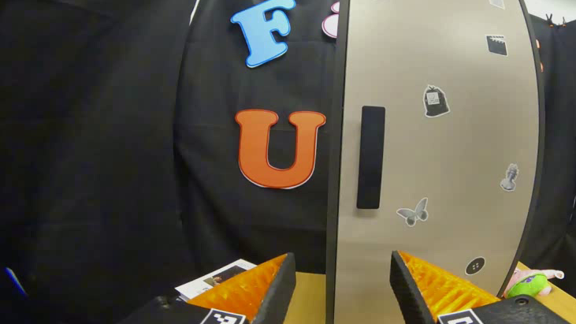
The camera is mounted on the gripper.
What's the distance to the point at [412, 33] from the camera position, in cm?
About 24.8 cm.

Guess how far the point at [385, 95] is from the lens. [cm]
About 26.1 cm.

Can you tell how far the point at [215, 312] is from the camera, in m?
About 0.080 m.

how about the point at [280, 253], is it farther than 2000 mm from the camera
No.

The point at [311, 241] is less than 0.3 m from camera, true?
No.

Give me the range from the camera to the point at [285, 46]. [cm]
About 76.2 cm.

